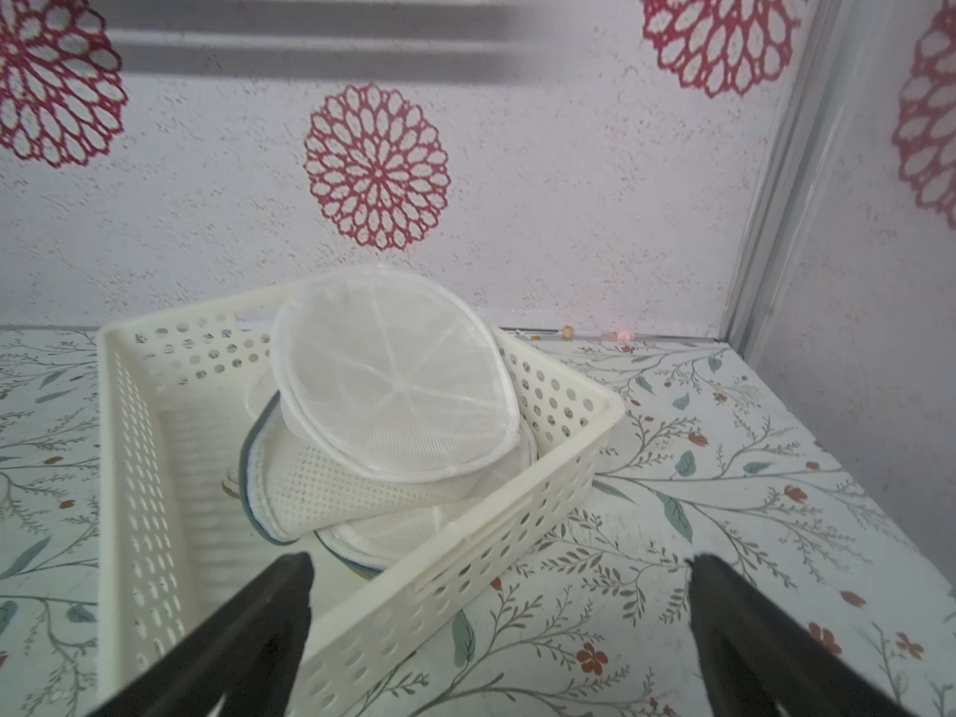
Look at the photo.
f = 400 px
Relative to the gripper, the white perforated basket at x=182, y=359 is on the left.
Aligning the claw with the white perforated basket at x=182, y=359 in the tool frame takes 11.6 in left and 3.3 in down.
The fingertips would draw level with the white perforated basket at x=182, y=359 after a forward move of 10.2 in.
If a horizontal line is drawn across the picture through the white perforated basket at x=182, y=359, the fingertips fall below it.
